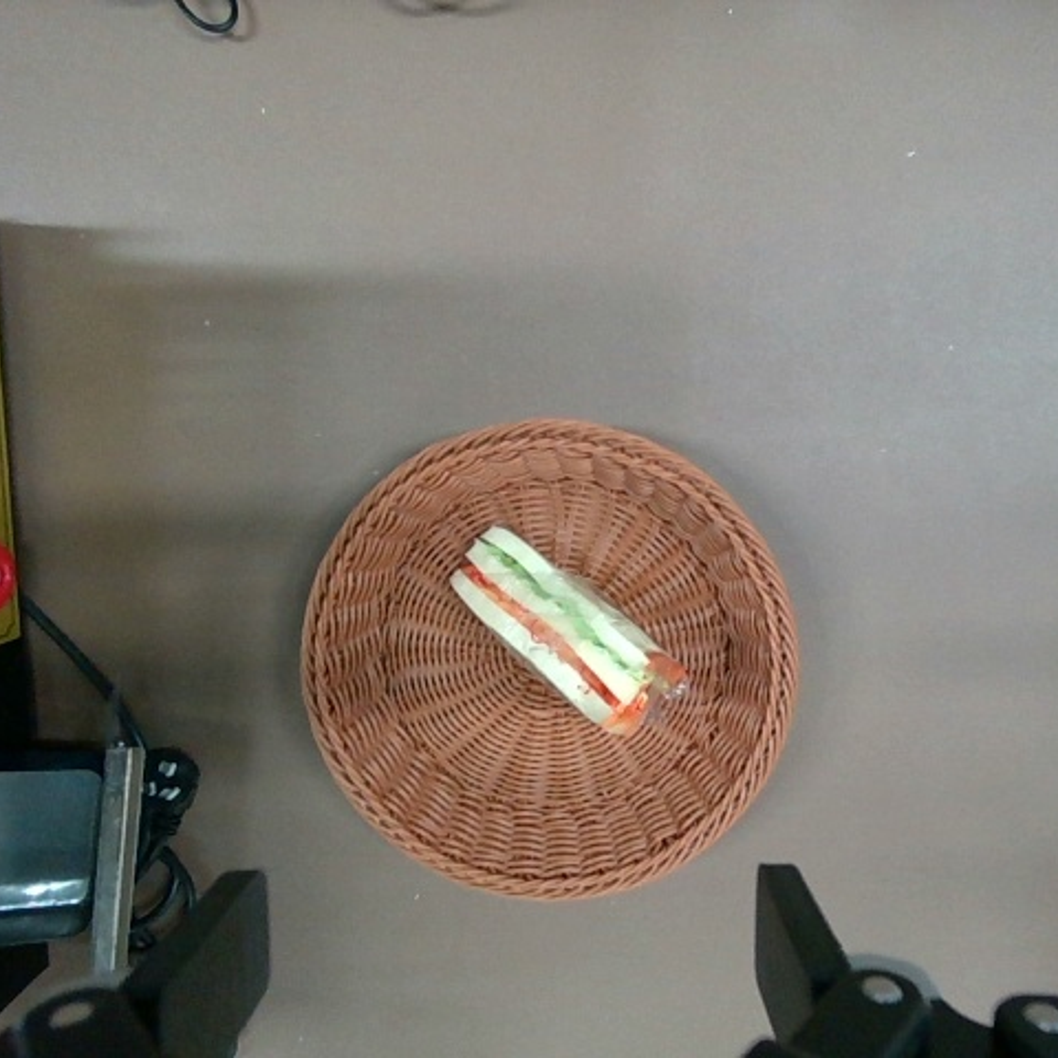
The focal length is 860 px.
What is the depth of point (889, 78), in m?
0.513
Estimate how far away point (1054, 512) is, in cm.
55.4
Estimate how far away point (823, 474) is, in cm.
54.6
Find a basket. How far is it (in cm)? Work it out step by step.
Location: (406, 772)
Opposite edges: (375, 486), (721, 832)
Span in pixels = sqrt((721 - 375)^2 + (832 - 486)^2) = 489 px
Physical span ≈ 29.0 cm
Distance from the camera = focal length * physical span / span in pixels = 860 * 29.0 / 489 = 51.0 cm
